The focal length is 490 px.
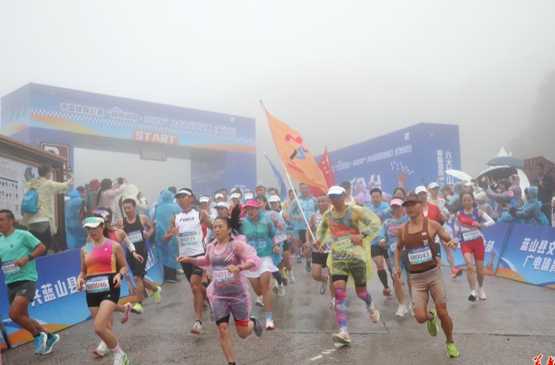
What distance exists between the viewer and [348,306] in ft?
27.6

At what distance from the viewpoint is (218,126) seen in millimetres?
28625

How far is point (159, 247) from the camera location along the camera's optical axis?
1033 centimetres

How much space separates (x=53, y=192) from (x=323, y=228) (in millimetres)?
5526

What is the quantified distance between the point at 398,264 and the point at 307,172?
3417mm

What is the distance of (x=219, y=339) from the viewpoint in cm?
646

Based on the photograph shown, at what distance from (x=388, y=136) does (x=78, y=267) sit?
17377mm

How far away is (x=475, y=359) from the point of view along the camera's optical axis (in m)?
5.00

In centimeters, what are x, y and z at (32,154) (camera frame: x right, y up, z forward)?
(-516, 59, 1022)

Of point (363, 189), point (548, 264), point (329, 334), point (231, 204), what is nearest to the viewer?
point (329, 334)

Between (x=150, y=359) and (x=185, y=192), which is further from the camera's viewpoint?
(x=185, y=192)

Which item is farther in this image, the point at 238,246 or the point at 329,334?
the point at 329,334

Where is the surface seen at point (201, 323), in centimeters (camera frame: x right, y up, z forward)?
(-107, -197, 679)

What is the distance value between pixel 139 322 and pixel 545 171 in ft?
33.5

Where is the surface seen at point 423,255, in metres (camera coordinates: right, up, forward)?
(1.65, -0.82, 5.48)

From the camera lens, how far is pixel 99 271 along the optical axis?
18.0ft

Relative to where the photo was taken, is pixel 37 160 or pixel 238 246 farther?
pixel 37 160

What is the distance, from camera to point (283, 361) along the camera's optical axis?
5.23 meters

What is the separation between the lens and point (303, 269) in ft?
43.4

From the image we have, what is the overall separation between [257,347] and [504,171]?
12.8 meters

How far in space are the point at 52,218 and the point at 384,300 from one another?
6.57 m

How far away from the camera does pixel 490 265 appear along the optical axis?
11414mm

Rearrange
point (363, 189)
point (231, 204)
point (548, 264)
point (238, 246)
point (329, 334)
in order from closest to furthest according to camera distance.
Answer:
1. point (238, 246)
2. point (329, 334)
3. point (548, 264)
4. point (231, 204)
5. point (363, 189)
